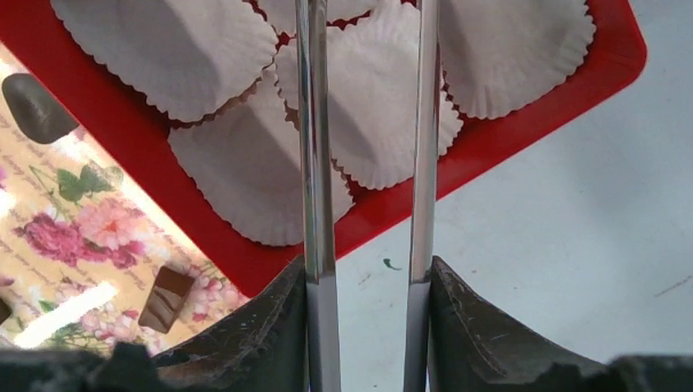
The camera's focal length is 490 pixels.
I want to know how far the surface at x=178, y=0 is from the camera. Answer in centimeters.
22.3 cm
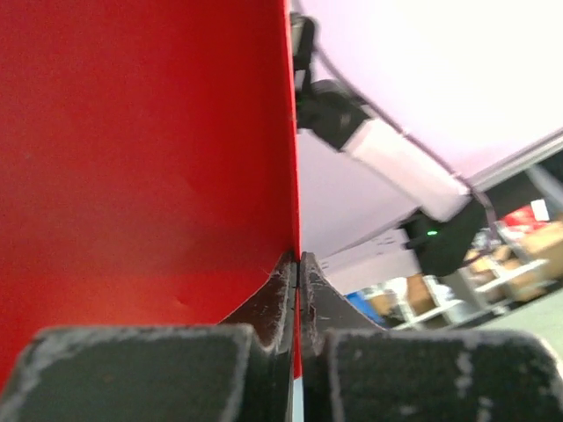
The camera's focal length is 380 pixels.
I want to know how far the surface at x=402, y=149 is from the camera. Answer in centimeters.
45.1 cm
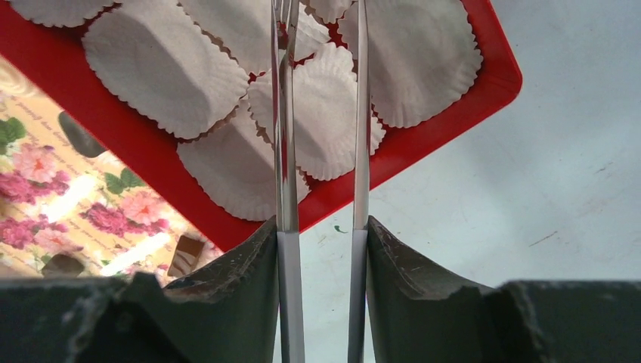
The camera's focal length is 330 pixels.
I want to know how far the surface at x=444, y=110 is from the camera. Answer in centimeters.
20.8 cm
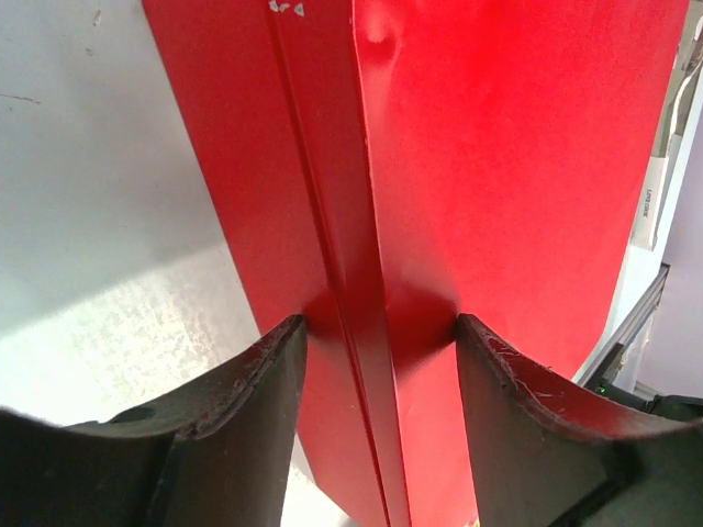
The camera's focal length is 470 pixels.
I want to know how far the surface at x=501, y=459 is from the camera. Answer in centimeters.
9.0 cm
